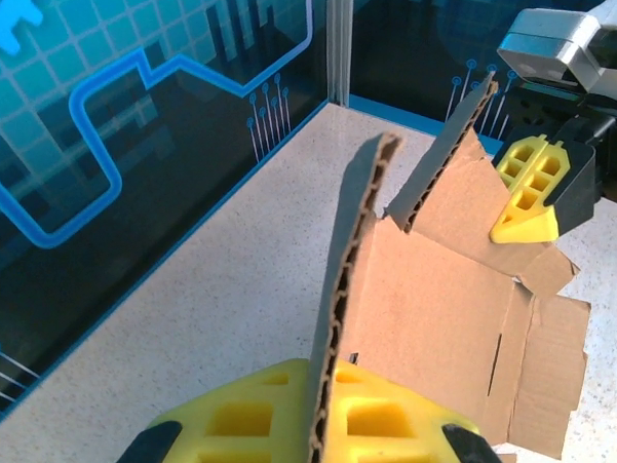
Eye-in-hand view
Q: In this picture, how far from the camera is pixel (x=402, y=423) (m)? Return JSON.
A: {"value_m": 0.065}
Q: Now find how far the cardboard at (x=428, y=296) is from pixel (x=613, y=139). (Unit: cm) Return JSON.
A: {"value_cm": 14.0}
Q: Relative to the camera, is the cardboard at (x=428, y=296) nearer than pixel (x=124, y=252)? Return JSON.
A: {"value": true}
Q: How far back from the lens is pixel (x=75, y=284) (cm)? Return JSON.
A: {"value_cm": 53.2}
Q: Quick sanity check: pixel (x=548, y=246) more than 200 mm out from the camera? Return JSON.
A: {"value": true}
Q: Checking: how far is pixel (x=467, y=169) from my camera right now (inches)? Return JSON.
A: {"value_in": 8.2}
